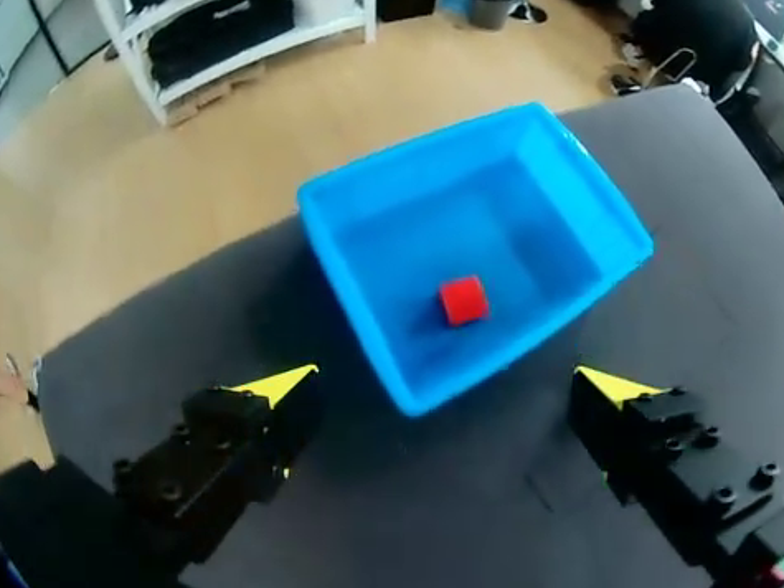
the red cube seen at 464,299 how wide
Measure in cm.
3.0
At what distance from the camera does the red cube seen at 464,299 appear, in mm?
245
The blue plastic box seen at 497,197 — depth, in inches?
12.7
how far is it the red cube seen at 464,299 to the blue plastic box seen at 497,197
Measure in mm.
119
